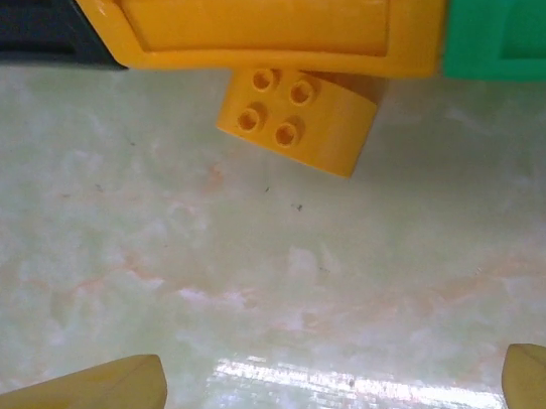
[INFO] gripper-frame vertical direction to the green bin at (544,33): up
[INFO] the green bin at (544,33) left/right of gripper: right
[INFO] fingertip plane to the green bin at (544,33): 4.8 centimetres
